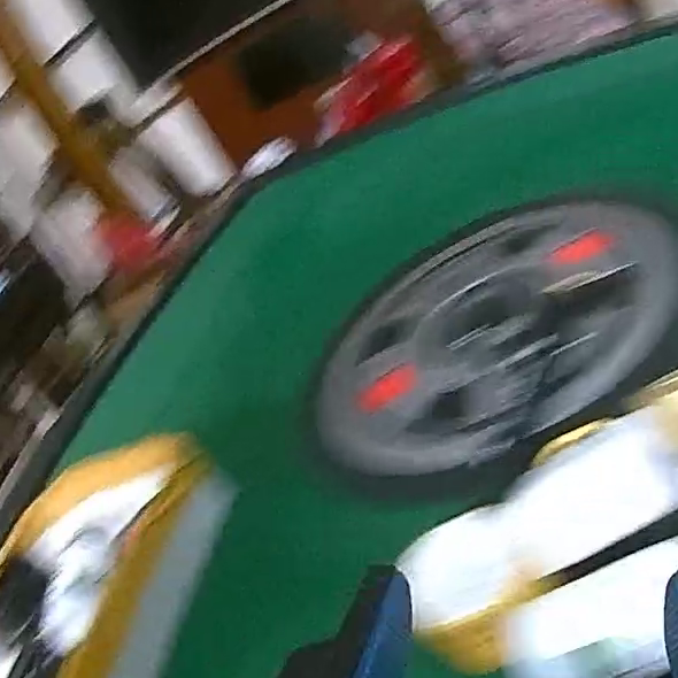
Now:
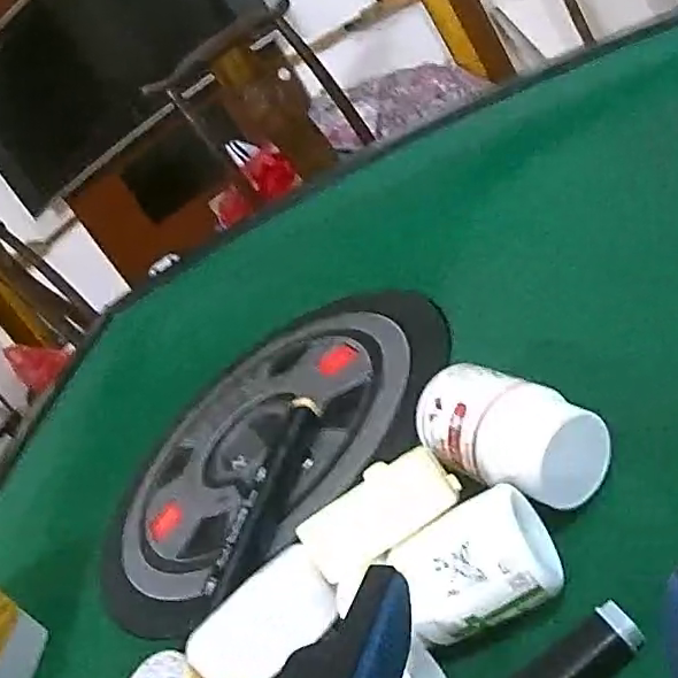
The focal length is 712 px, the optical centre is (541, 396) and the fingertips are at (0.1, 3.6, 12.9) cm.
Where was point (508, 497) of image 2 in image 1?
out of view
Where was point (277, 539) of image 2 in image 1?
[548, 413]
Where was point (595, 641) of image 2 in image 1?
out of view
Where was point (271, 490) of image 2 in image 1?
[544, 362]
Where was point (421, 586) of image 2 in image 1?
out of view
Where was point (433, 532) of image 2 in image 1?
out of view
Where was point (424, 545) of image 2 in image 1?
out of view
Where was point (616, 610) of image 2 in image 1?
out of view
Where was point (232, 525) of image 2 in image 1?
[489, 397]
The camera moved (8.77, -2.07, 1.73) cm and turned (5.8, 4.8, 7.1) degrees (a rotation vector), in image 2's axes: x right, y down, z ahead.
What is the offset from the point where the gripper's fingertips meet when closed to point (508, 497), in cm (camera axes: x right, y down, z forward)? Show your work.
In image 1: out of view, so can't triangulate
Depth ≈ 18.8 cm
Right of the camera = (x − centre x) × depth / focal length = (508 − 541) × 18.8 / 712 = -0.9 cm
Down from the camera = (y − centre y) × depth / focal length = (497 − 396) × 18.8 / 712 = 2.7 cm
From the fingertips = (right, down, depth) − fingertips = (-0.9, 2.7, 18.8) − (0.1, 3.6, 12.9) = (-1.0, -0.9, 5.9) cm
Would closing now pinch that exact spot? no
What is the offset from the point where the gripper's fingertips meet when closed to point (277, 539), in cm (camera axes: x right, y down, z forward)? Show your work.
In image 1: (548, 413)
Lens distortion: too large to triangulate
Depth ≈ 27.2 cm
Right of the camera ≈ -10.8 cm
Down from the camera ≈ 5.8 cm
From the fingertips = (right, down, depth) − fingertips = (-10.8, 5.8, 27.2) − (0.1, 3.6, 12.9) = (-10.9, 2.2, 14.3) cm
Would closing now pinch that exact spot? no
